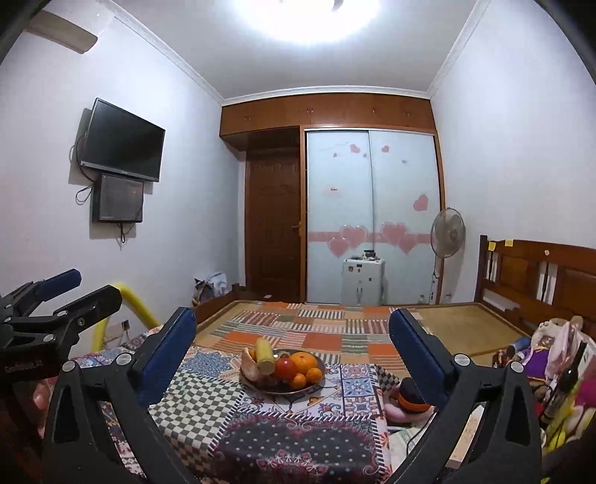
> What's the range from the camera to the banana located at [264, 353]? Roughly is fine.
The banana located at [264, 353] sits about 0.44 m away.
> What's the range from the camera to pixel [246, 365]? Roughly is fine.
Pixel [246, 365] sits about 0.45 m away.
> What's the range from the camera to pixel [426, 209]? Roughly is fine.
Pixel [426, 209] sits about 2.11 m away.
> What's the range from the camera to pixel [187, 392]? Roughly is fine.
Pixel [187, 392] sits about 0.37 m away.
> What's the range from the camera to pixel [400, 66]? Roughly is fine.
Pixel [400, 66] sits about 1.56 m away.
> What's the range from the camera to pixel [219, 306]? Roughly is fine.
Pixel [219, 306] sits about 1.44 m away.
